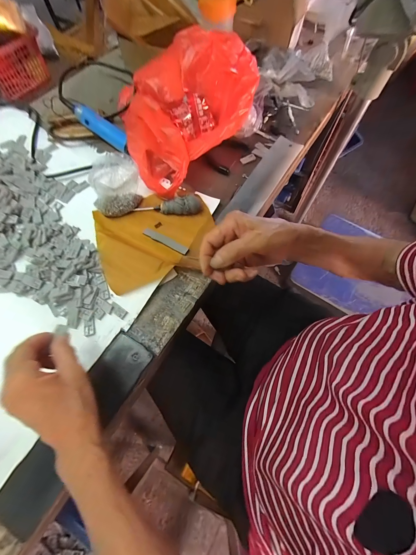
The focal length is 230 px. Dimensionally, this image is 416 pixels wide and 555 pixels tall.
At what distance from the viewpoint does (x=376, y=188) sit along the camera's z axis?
1493 millimetres

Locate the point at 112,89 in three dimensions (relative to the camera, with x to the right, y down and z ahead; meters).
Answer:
(-0.239, -0.470, 0.584)

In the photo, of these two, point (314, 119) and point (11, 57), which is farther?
point (11, 57)

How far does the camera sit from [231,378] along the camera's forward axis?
358mm

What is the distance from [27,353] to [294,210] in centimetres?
128.9

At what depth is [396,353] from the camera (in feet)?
0.750

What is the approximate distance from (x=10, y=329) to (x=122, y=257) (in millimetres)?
189

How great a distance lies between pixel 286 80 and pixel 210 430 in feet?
2.391

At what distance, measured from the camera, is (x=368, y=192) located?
1518mm

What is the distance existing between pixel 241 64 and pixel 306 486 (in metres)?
0.582

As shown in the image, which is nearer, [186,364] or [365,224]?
[186,364]

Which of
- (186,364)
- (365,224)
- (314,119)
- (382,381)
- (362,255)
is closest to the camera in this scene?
(382,381)

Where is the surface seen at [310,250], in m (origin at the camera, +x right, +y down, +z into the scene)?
(0.125, -0.034, 0.286)

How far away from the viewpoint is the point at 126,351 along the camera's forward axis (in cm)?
30.7

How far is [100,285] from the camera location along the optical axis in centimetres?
35.0

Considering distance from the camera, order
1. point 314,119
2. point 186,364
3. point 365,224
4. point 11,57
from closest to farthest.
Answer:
point 186,364 < point 314,119 < point 11,57 < point 365,224

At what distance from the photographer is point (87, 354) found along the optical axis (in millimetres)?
316

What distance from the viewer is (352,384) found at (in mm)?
228

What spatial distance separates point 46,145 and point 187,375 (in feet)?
1.823

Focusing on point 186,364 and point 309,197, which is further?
point 309,197

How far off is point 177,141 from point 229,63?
17.2cm

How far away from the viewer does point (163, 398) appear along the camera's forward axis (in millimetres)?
334

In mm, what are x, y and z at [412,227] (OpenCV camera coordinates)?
(1064, -261, 1216)
